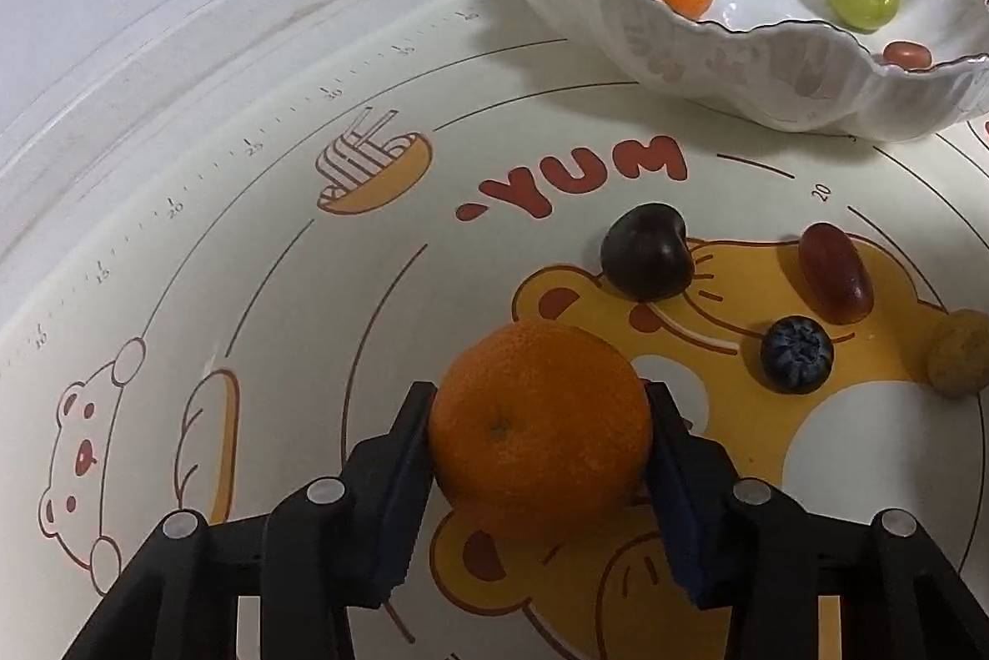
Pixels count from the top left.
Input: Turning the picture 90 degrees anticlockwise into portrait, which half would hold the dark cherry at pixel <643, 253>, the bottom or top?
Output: top
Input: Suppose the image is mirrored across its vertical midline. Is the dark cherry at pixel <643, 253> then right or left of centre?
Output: left
